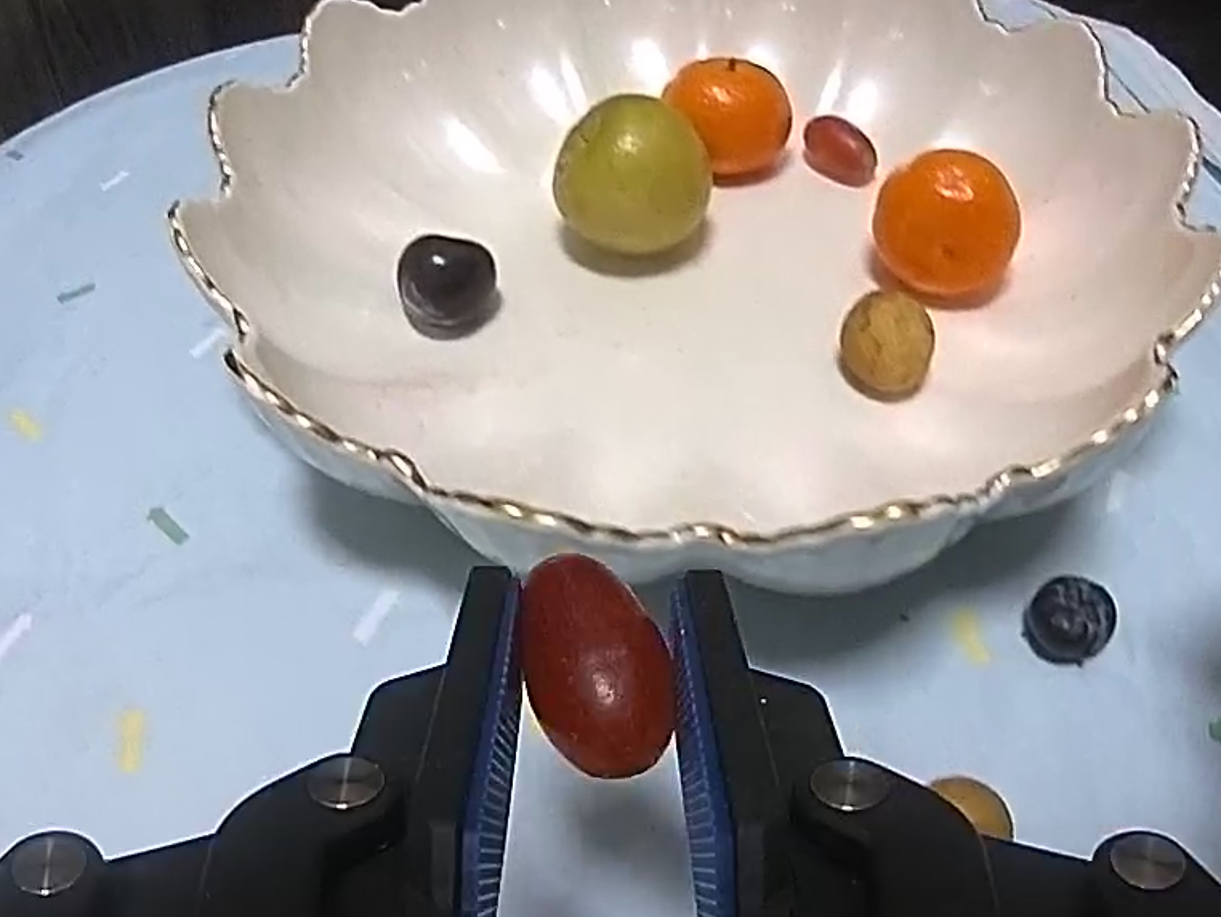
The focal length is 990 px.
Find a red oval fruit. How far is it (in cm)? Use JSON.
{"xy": [601, 678], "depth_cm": 10.5}
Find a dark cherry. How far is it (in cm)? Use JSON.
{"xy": [449, 281], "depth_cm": 27.4}
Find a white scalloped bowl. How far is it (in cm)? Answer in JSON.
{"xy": [672, 419], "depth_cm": 25.8}
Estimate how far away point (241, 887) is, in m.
0.061
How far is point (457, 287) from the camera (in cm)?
27.5
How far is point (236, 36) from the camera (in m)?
0.566
